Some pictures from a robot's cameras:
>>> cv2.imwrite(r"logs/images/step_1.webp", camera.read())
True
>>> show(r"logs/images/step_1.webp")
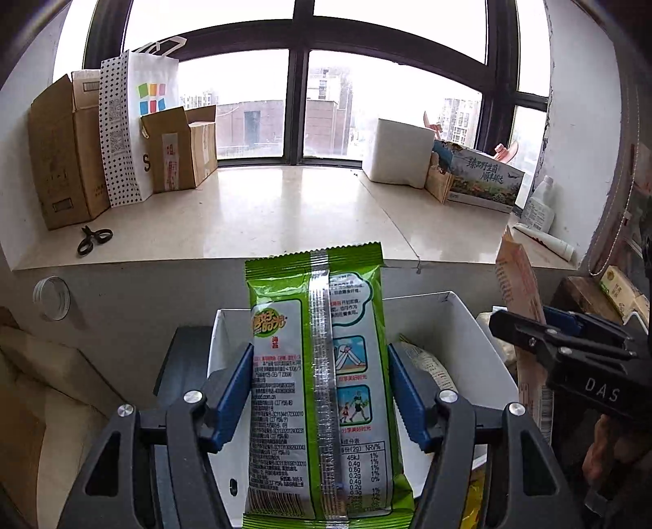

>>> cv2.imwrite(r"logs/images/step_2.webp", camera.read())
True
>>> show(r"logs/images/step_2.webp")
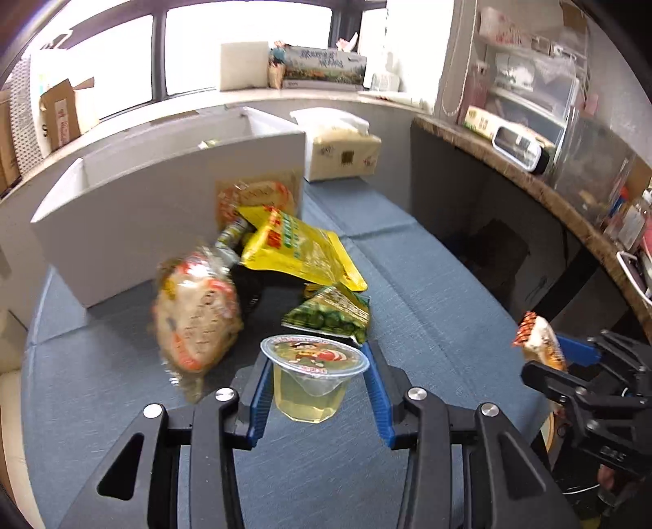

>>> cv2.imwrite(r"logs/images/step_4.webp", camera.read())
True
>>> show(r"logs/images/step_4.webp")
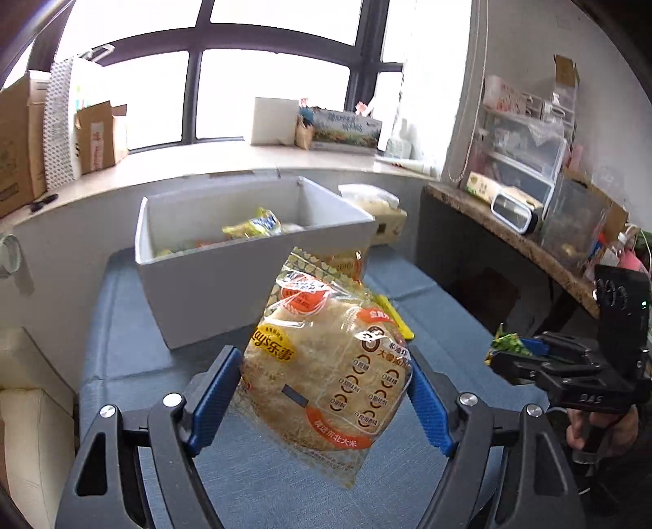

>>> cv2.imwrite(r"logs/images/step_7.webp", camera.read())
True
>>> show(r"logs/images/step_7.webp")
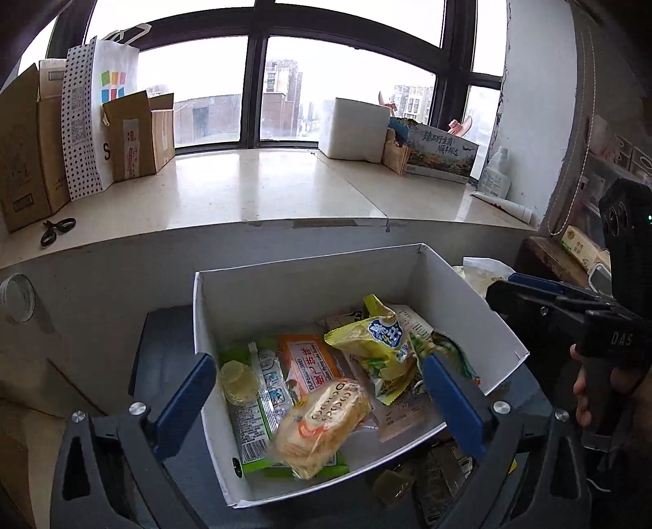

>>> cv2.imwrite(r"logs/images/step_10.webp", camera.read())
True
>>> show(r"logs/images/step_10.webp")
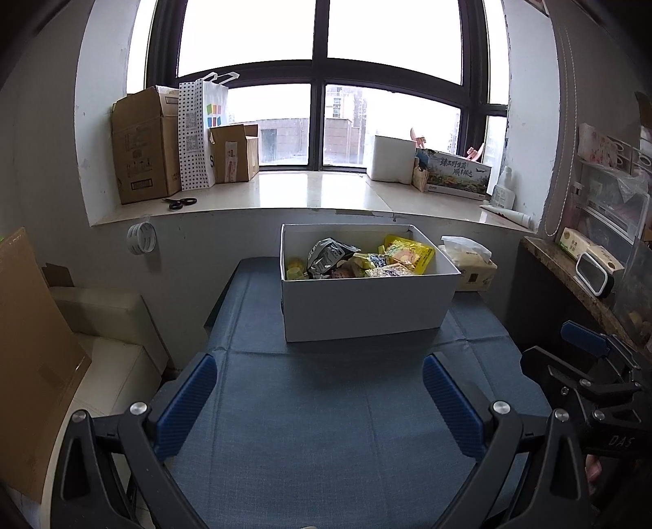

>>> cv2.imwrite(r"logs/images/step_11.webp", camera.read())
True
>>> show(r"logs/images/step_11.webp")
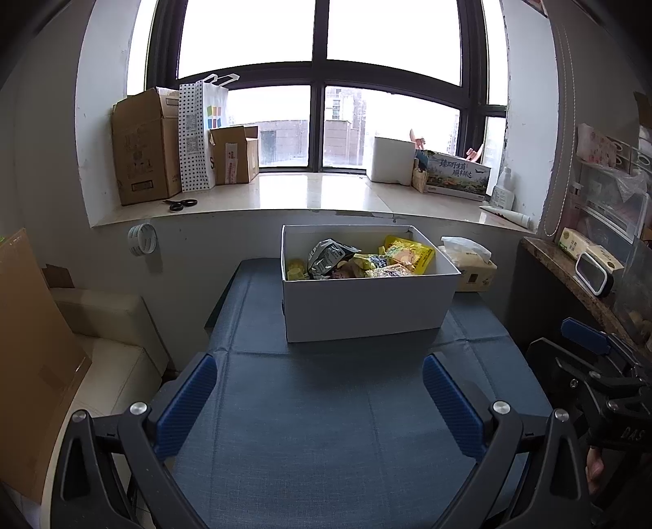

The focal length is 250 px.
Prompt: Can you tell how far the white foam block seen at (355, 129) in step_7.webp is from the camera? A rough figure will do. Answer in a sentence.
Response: It's roughly 585 millimeters from the lens.

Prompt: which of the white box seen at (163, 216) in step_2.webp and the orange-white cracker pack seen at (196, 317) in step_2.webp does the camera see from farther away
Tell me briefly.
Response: The white box, by depth.

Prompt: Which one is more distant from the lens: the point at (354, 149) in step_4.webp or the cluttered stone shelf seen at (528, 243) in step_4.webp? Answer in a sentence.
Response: It would be the point at (354, 149) in step_4.webp.

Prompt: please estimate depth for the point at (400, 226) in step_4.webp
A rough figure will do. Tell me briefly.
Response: 519 millimeters.

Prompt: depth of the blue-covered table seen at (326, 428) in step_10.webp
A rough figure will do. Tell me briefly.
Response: 278 millimeters.

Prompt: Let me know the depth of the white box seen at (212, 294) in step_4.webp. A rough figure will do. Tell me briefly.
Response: Estimated at 242 millimeters.

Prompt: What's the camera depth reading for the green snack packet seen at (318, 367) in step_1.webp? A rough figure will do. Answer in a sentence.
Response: I'd estimate 99 millimeters.

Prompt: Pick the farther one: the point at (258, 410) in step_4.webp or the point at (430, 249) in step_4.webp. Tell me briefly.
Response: The point at (430, 249) in step_4.webp, by depth.

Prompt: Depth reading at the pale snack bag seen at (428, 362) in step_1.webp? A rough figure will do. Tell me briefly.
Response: 290 millimeters from the camera.

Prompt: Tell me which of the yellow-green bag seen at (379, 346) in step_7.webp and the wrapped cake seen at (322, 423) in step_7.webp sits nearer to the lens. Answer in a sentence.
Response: That's the wrapped cake.

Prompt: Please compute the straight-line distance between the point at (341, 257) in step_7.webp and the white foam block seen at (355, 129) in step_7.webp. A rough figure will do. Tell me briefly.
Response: Close to 498 millimeters.

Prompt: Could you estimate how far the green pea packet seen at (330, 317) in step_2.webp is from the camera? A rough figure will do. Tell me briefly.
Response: Roughly 183 millimeters.

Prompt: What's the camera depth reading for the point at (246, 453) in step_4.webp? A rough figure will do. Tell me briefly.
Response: Roughly 178 millimeters.

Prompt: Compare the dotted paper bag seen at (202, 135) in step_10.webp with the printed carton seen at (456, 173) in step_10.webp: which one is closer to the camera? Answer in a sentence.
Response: That would be the dotted paper bag.

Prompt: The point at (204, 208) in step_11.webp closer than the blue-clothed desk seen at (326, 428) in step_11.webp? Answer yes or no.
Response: No.

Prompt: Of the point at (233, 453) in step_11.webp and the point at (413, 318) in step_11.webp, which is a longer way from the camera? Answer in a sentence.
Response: The point at (413, 318) in step_11.webp is the more distant one.

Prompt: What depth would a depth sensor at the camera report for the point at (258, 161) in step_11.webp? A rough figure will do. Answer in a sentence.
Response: I'd estimate 1009 millimeters.

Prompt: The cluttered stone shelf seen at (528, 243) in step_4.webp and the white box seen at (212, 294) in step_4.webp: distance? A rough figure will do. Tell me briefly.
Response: About 647 millimeters apart.

